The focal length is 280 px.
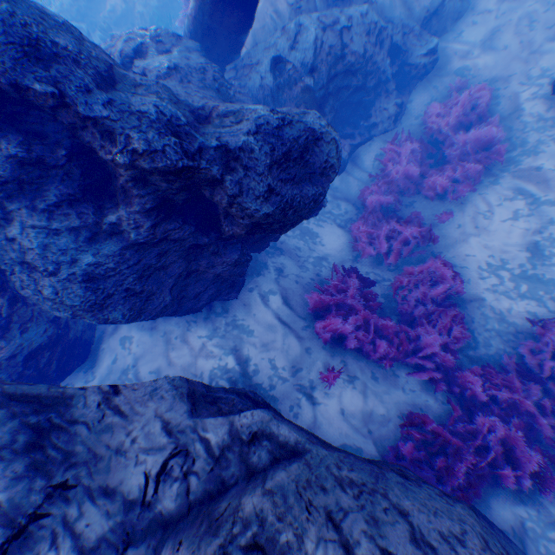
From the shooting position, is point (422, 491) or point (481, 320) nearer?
point (422, 491)

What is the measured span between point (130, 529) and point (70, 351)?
190 inches

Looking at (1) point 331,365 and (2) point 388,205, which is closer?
(1) point 331,365

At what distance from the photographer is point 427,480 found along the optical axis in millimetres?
3910

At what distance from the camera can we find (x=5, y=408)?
99.5 inches

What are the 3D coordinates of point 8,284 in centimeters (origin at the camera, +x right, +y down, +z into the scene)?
(-475, 13, 490)

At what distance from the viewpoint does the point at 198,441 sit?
3.14 m

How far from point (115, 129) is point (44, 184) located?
1.45m

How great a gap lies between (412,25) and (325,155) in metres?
7.15

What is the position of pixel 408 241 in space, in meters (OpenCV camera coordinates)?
(3.40, -0.93, 7.18)

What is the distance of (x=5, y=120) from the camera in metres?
3.65

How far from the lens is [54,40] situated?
10.9 feet

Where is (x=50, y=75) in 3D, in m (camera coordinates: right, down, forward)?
(-2.62, -2.33, 3.21)

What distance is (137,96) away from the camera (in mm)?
3807

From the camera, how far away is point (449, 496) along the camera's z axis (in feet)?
10.9

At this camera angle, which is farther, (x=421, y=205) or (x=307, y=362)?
(x=421, y=205)

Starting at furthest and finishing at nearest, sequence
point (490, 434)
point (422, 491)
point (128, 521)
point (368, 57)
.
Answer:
point (368, 57), point (490, 434), point (422, 491), point (128, 521)

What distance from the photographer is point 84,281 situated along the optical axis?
4.20 metres

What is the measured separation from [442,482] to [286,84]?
8.45m

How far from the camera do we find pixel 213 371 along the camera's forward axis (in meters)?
5.45

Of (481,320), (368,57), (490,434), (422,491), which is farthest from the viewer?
(368,57)

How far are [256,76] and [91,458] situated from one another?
7.87 meters

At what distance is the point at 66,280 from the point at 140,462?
2862 mm
